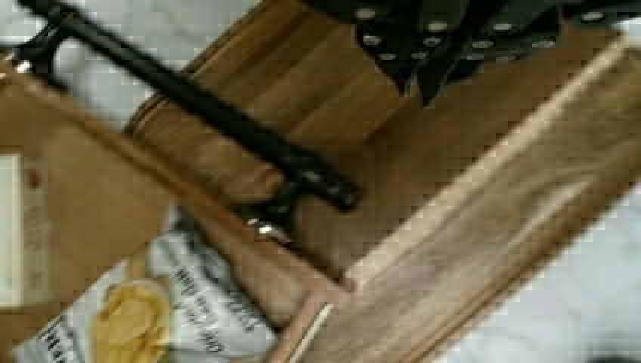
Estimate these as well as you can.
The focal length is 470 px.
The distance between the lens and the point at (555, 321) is 35.2 centimeters.
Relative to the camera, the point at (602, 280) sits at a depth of 35.2 centimeters.
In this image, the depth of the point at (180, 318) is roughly 31.2 centimeters.
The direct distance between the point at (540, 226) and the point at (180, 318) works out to 26.8 centimeters.
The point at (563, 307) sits 35.2 centimeters from the camera.
